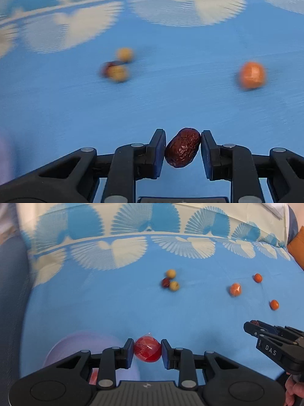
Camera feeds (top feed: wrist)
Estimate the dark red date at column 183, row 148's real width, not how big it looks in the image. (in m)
0.017 meters
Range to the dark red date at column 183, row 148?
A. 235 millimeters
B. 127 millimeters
B. 127 millimeters
